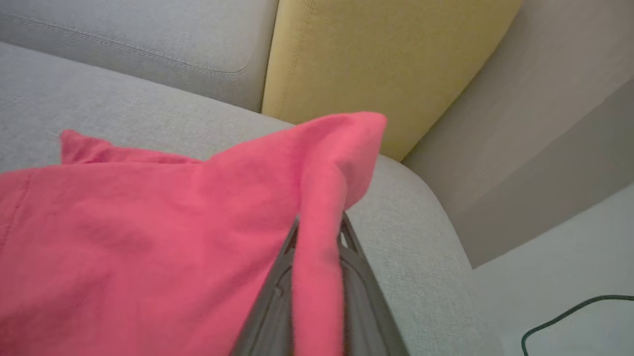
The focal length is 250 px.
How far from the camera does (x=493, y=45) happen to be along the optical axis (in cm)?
36.0

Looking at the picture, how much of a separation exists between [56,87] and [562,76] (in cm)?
54.9

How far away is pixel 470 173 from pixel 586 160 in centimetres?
14.2

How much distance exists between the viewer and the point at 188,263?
125 mm

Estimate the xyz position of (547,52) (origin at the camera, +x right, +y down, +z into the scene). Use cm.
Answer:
(29.7, -16.2, 31.2)

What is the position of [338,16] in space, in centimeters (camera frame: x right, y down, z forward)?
(2.7, -20.4, 32.4)

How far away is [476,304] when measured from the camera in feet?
0.80

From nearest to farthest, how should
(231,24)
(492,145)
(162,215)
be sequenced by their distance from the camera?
1. (162,215)
2. (492,145)
3. (231,24)

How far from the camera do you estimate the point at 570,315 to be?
0.36m

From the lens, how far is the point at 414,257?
250mm

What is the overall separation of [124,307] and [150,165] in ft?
0.28

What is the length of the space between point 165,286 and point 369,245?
0.17 metres

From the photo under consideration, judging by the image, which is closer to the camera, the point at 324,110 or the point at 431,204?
the point at 431,204

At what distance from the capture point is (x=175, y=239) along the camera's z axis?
13.2cm

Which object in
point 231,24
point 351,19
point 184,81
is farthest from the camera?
point 231,24

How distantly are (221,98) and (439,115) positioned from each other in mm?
383

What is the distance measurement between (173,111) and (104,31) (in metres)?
0.25

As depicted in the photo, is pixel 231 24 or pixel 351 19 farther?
pixel 231 24

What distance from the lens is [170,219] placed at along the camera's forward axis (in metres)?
0.14

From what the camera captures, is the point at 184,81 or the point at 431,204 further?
the point at 184,81

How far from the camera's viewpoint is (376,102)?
0.41m

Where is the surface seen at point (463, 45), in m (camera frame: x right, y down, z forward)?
(0.208, -0.188, 0.355)

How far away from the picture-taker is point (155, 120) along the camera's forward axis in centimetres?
24.0
